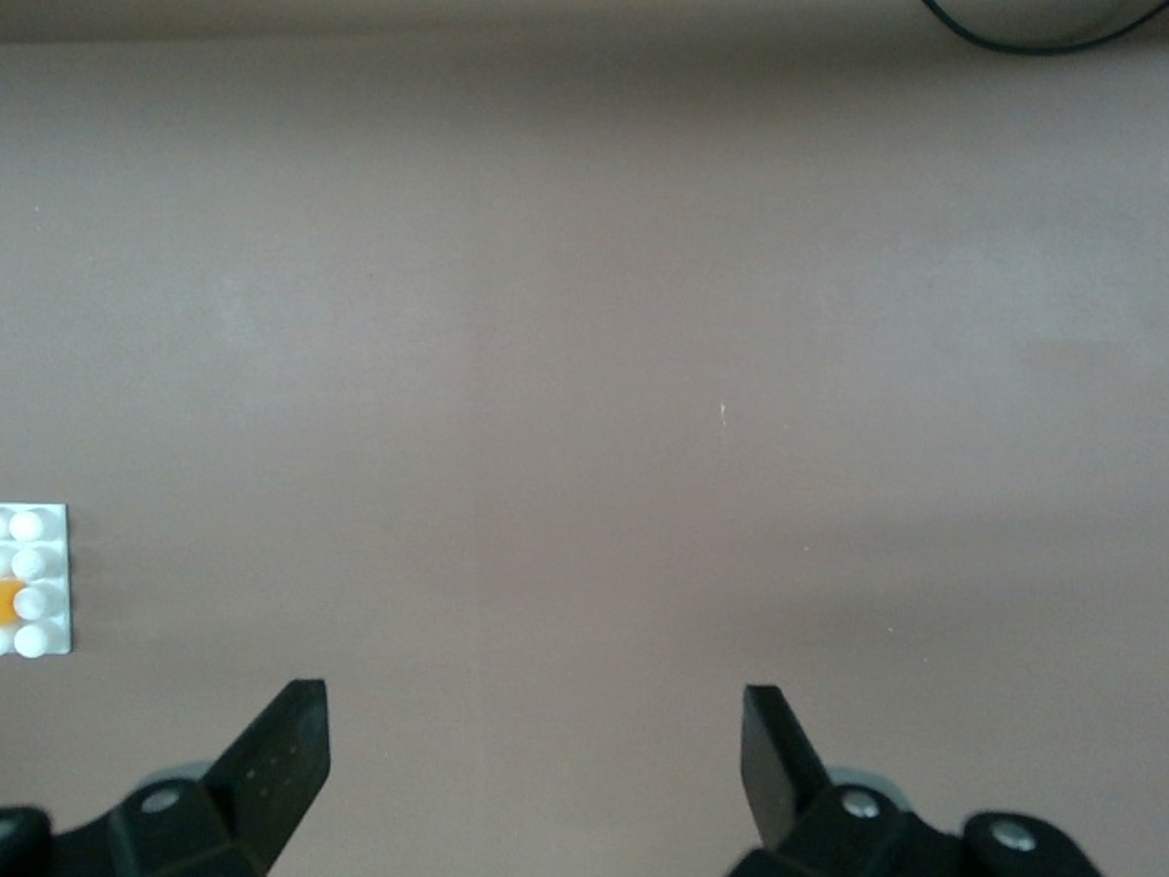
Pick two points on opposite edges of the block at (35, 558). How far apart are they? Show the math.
Actual size ≈ 13.1 cm
Edges: (35, 503), (35, 656)
Apparent size = 656 − 503 = 153 px
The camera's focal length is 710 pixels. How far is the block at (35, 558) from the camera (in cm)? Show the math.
Depth = focal length × actual size / apparent size = 710 × 13.1 / 153 = 60.8 cm
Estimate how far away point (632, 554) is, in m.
0.596
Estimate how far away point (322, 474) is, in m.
0.594
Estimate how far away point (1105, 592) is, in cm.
59.6
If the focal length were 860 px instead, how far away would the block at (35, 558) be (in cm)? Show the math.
Depth = focal length × actual size / apparent size = 860 × 13.1 / 153 = 73.6 cm
